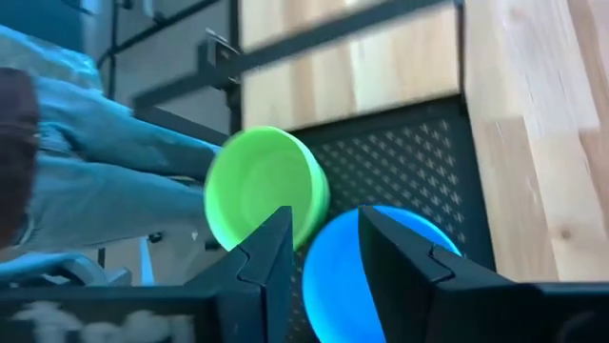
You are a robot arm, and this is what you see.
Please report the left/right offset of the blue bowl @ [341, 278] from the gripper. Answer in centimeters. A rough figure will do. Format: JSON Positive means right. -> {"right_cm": 2}
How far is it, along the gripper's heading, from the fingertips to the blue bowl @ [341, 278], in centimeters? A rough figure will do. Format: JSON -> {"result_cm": 12}
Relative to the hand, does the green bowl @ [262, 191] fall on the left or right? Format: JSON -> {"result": "left"}
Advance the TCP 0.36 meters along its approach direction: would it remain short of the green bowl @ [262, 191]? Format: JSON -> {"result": false}
